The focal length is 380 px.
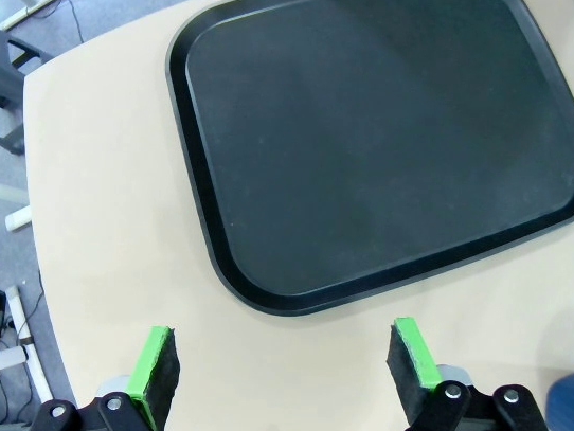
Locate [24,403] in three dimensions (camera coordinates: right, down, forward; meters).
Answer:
(-1.013, 0.722, 1.105)

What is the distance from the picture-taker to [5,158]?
1.242m

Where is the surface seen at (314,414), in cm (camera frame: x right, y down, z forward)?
(2.1, 15.2, 26.6)

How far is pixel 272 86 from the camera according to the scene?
11.58 inches

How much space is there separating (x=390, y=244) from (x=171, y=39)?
0.244 m

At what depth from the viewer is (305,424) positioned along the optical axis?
26.6cm

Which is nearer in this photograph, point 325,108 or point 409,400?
point 409,400

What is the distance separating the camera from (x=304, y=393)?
10.58 inches

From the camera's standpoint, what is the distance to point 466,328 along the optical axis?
0.268 metres

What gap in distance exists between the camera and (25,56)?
1168 millimetres

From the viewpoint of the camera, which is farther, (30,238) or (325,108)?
(30,238)

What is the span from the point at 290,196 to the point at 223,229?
55mm

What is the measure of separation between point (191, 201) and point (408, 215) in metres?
0.166

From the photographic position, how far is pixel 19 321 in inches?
44.44

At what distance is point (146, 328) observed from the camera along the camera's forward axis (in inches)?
11.06

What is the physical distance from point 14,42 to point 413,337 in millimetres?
1541

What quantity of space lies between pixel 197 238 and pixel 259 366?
108 mm

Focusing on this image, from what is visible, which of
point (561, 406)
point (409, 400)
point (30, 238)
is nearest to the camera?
point (409, 400)

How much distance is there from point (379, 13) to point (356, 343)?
0.275m

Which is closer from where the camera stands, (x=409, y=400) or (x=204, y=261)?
(x=409, y=400)

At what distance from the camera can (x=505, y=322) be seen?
267mm

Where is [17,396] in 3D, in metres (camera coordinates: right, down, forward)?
(-1.051, 0.699, 1.110)

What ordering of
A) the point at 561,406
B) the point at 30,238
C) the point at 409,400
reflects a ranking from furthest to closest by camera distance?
the point at 30,238 > the point at 561,406 > the point at 409,400
